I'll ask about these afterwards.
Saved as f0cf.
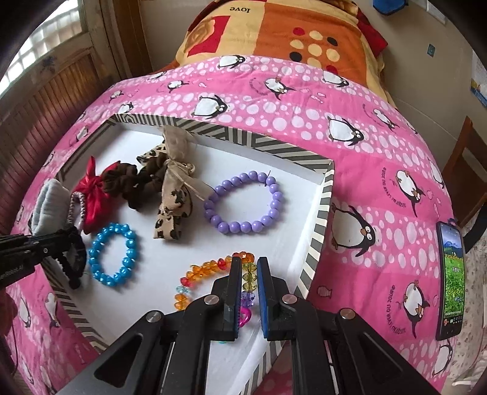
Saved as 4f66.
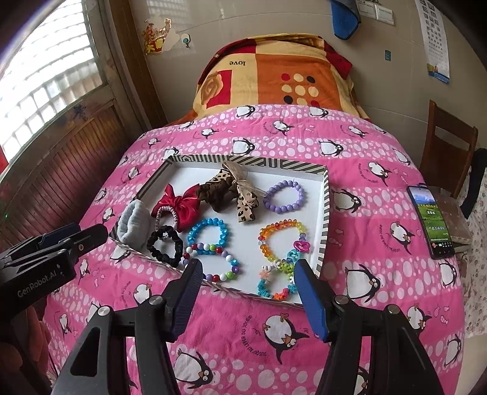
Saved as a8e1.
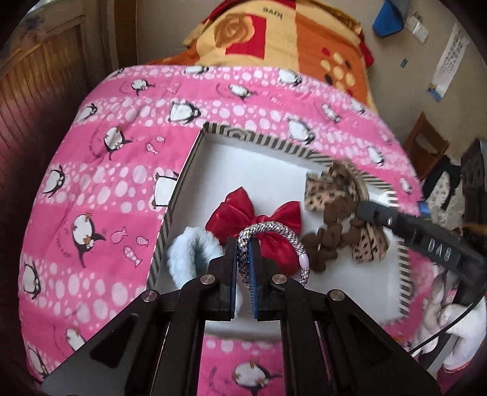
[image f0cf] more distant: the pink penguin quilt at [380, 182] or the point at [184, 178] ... The pink penguin quilt at [380, 182]
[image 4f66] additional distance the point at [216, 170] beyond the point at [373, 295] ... 19.1 centimeters
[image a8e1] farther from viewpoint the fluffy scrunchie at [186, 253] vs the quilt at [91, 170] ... The quilt
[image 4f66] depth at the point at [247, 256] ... 24.7 centimeters
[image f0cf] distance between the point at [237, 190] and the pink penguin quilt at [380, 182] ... 16.5 centimeters
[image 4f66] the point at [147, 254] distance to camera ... 26.7 centimeters
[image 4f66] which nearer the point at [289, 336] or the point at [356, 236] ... The point at [289, 336]
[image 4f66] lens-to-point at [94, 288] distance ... 23.9 centimeters
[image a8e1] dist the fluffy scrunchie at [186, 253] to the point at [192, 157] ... 11.1 centimeters
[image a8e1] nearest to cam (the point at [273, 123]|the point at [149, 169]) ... The point at [149, 169]
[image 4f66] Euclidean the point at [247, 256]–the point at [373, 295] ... 17.9 centimeters
